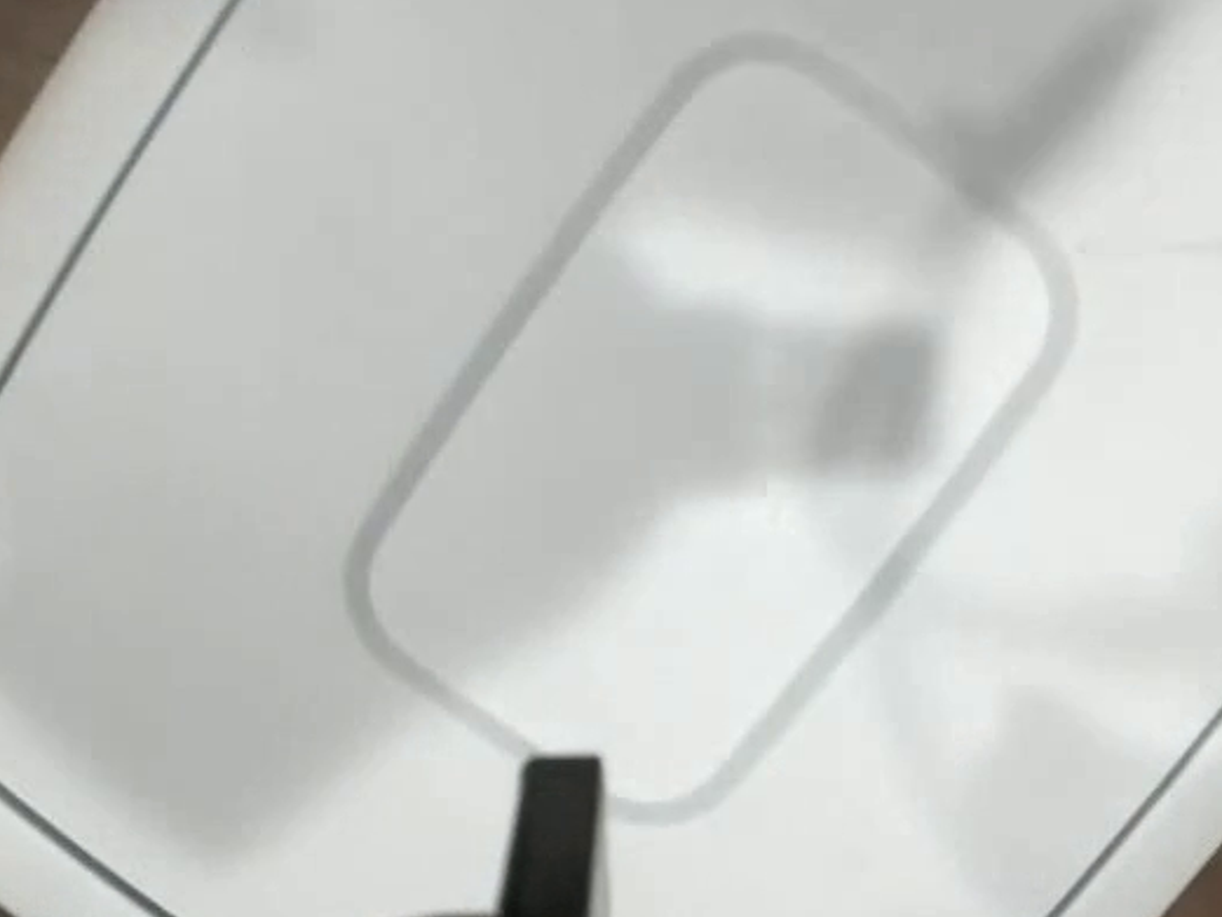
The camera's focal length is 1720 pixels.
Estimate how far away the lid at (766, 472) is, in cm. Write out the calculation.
Physical size: about 26.1 cm
Endpoints: (211, 27), (1159, 787)
Size in pixels = sqrt((1159 - 211)^2 + (787 - 27)^2) = 1215 px
Distance from the camera = focal length * physical size / size in pixels = 1720 * 26.1 / 1215 = 36.9 cm
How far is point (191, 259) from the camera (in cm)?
37.6
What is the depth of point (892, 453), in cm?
37.7
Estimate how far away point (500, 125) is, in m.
0.37
